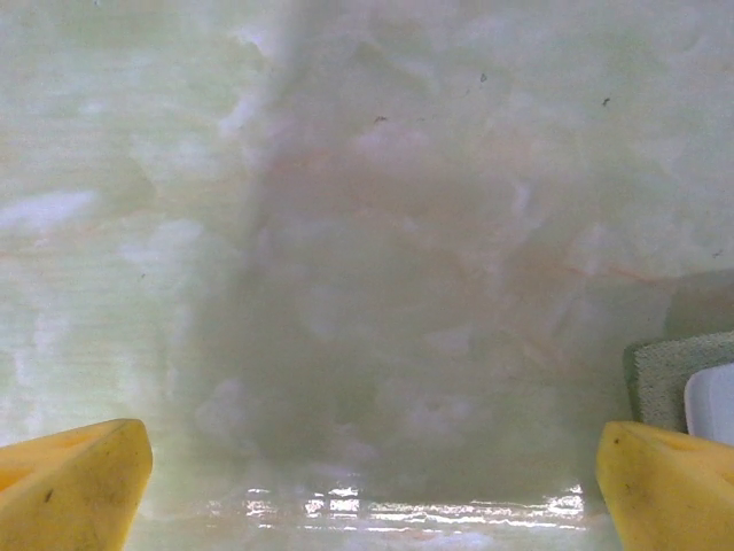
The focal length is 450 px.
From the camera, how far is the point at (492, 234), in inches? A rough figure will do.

4 inches

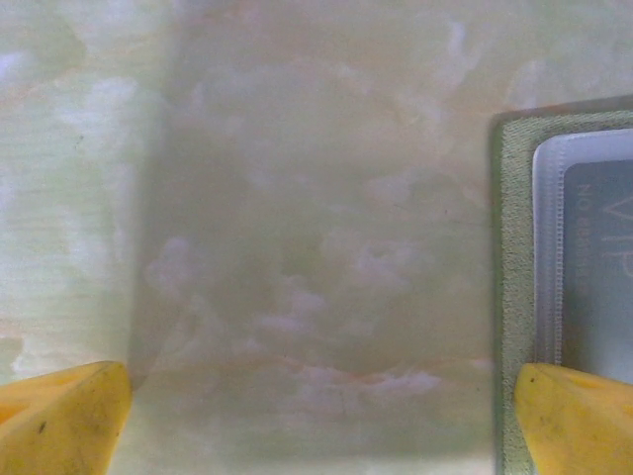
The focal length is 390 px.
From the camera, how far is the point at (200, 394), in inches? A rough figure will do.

4 inches

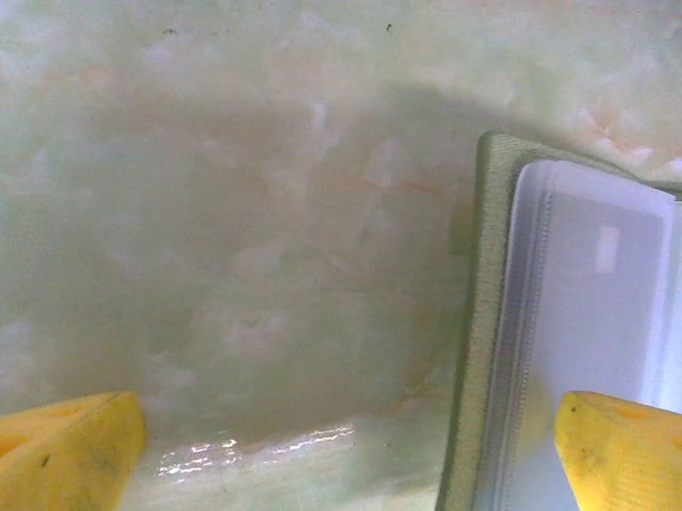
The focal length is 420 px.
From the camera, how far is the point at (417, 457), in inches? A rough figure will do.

5 inches

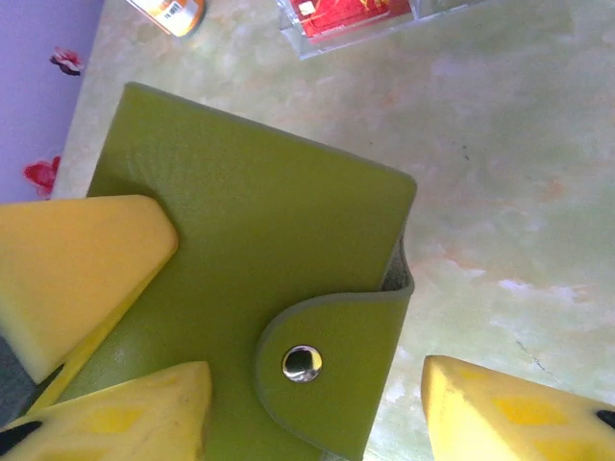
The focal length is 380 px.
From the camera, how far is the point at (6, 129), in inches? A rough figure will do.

20 inches

